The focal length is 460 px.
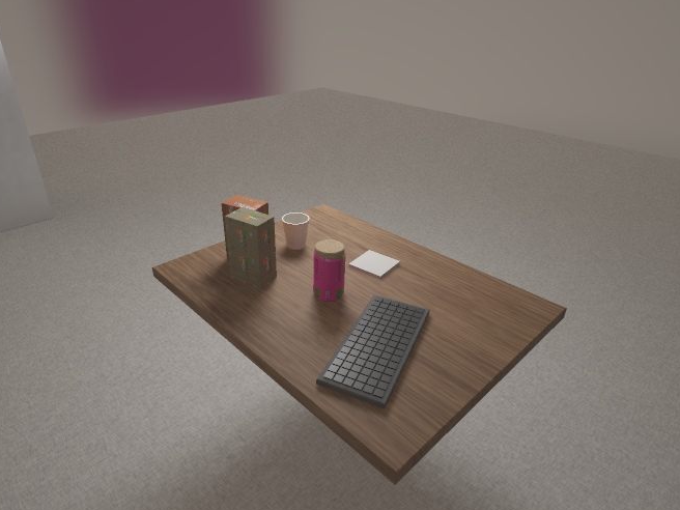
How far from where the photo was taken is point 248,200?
3.794 feet

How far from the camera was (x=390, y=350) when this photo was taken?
0.902 meters

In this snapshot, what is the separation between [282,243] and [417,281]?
39.5cm

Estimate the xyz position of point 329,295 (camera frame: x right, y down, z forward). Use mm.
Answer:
(-25, 93, 1050)

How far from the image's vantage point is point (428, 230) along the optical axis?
9.570 feet

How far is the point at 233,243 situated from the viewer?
3.536 feet

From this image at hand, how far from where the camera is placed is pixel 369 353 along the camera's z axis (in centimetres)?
89.5

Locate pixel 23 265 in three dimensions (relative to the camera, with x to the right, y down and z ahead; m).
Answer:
(-1.694, 0.059, 2.406)

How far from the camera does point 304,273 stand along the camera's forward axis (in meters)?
1.169

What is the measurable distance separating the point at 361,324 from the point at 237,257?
34.0 centimetres

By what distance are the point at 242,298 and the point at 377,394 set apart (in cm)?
41.6

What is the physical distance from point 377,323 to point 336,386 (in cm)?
19.9

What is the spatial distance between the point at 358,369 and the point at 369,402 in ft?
0.229

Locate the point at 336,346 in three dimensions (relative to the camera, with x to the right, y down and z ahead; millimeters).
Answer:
(-8, 184, 932)

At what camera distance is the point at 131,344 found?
1.903 m

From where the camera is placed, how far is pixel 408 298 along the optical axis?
3.575 ft

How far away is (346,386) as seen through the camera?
821mm

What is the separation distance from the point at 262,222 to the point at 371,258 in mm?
331
